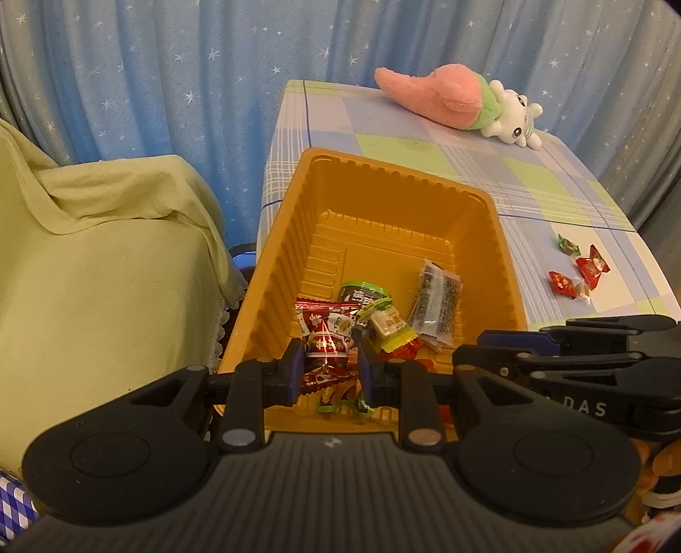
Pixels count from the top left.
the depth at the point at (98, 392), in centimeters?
around 46.6 cm
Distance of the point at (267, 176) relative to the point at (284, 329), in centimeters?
around 22.0 cm
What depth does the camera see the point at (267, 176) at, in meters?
around 0.383 m
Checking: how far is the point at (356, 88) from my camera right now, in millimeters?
around 628 mm
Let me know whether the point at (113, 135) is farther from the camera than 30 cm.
yes
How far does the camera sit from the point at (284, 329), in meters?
around 0.243 m
